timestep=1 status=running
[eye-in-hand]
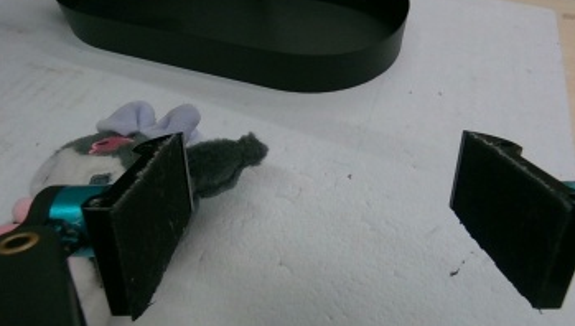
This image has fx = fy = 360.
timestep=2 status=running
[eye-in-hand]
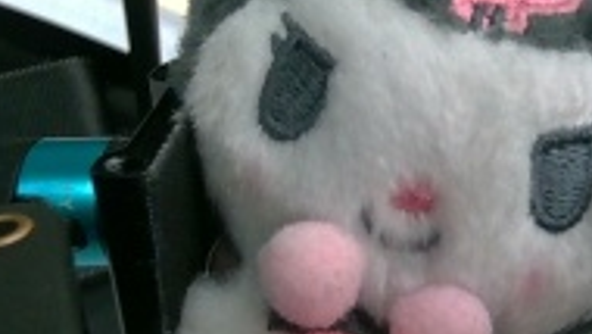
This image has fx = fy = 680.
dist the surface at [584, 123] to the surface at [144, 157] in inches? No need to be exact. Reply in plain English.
It comes to 2 in.
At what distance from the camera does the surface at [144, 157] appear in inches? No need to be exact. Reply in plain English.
Maybe 3 in.
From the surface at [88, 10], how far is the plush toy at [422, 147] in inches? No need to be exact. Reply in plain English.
Straight line: 12 in.
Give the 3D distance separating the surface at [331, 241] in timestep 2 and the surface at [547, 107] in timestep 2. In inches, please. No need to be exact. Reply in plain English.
They're about 1 in apart.
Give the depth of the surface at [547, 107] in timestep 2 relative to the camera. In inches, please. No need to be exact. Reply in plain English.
Around 3 in.
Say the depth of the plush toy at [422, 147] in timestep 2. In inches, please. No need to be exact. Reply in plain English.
Maybe 3 in.
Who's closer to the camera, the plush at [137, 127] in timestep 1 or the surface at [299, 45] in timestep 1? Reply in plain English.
Going with the plush at [137, 127] in timestep 1.
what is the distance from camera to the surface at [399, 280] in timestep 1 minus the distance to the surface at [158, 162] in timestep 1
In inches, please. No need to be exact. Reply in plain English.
3 in.
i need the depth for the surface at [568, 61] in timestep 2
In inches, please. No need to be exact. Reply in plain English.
The depth is 3 in.
